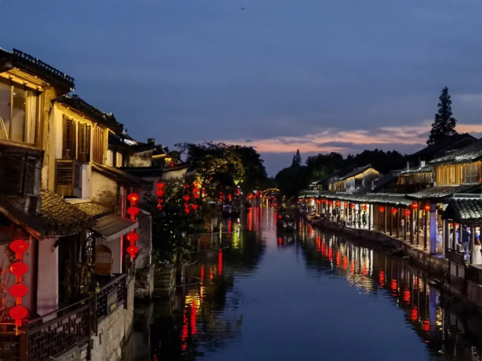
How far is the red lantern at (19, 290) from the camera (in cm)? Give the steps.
Endpoints: (9, 290), (27, 290)
Physical size: about 37.4 cm
Size in the image = 27 - 9 = 18 px
Focal length: about 620 px
Depth = focal length * physical size / size in the image = 620 * 37.4 / 18 = 1288.2 cm
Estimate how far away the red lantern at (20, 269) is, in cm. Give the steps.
Endpoints: (9, 268), (28, 268)
Physical size: about 37.1 cm
Size in the image = 28 - 9 = 19 px
Depth = focal length * physical size / size in the image = 620 * 37.1 / 19 = 1210.6 cm
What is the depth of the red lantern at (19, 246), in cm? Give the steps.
Endpoints: (9, 246), (28, 246)
Physical size: about 38.5 cm
Size in the image = 28 - 9 = 19 px
Depth = focal length * physical size / size in the image = 620 * 38.5 / 19 = 1256.3 cm
